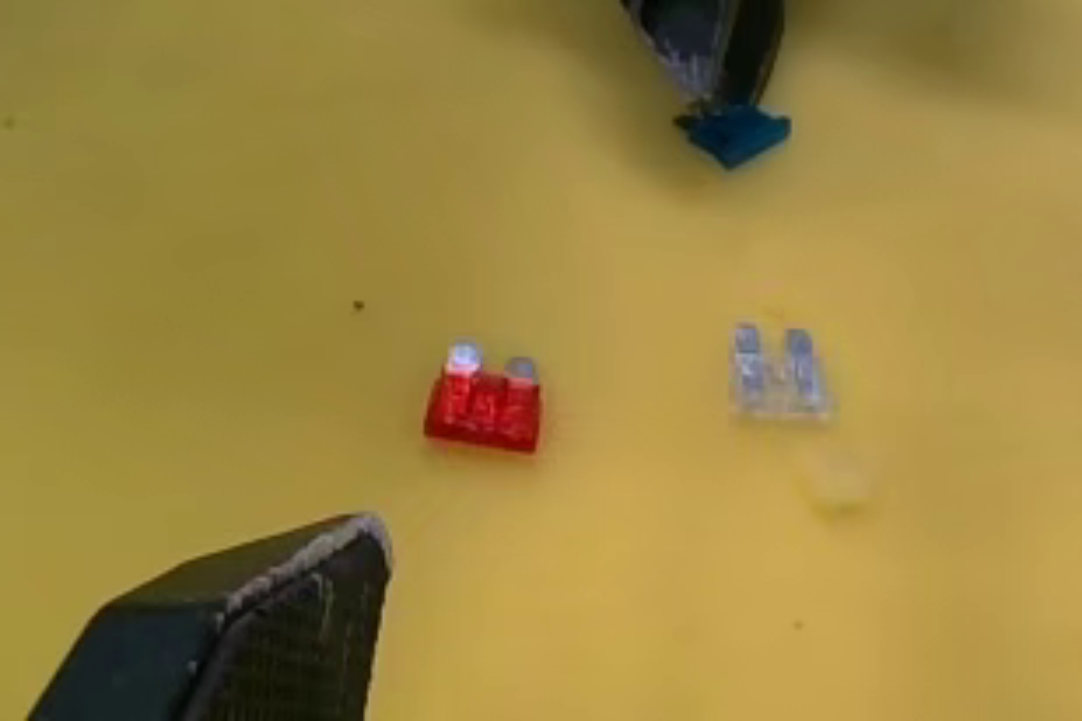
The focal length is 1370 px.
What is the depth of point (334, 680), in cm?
9.3
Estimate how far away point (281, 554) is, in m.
0.090
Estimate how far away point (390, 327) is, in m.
0.227
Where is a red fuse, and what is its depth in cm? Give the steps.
Pixel: (484, 407)
Opposite edges: (434, 388), (541, 406)
Size in the image = sqrt((541 - 434)**2 + (406 - 388)**2) = 109 px
Real size ~ 1.7 cm
Distance from the camera = focal length * real size / size in the image = 1370 * 1.7 / 109 = 21.4 cm
